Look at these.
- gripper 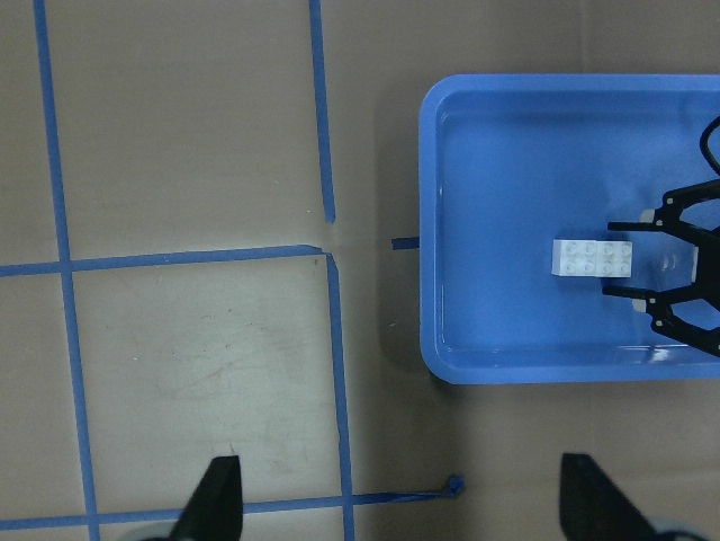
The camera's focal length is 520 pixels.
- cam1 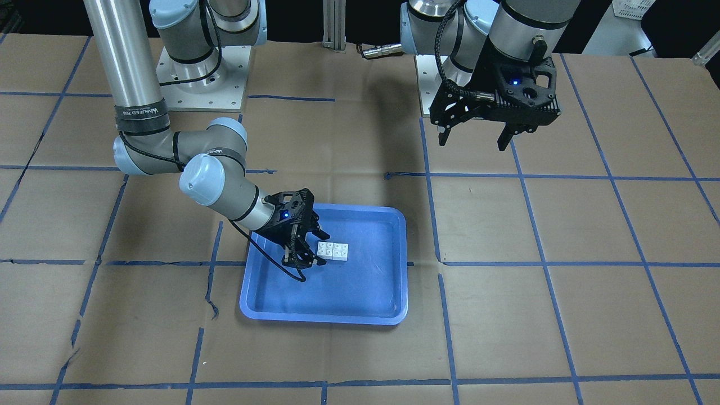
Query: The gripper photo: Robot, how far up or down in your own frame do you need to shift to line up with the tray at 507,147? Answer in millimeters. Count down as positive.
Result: -138
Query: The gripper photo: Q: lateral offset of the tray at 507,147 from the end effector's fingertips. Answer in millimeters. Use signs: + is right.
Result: 118
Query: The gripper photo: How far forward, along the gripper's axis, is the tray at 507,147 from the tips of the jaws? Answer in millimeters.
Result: 330
